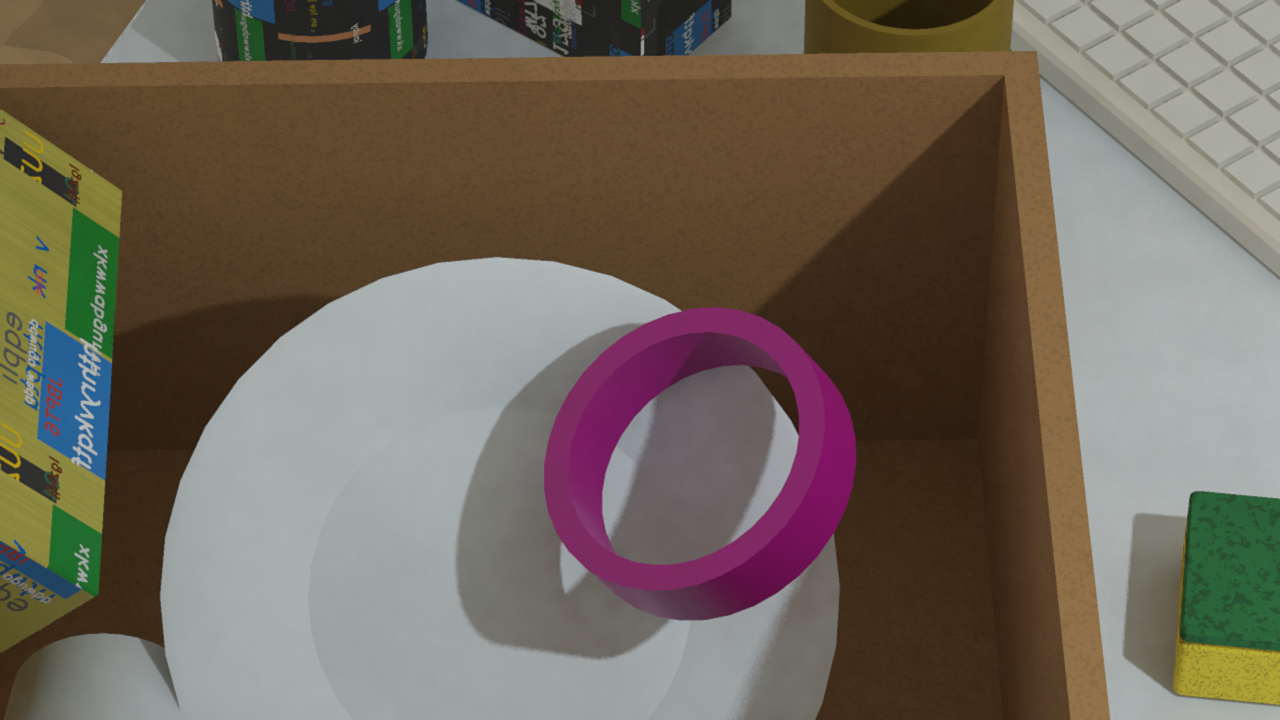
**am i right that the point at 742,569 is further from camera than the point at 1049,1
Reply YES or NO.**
NO

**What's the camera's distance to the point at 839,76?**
1.41m

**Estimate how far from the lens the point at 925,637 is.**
1.47m

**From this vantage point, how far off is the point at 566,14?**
1.65m

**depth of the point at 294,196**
1.44m

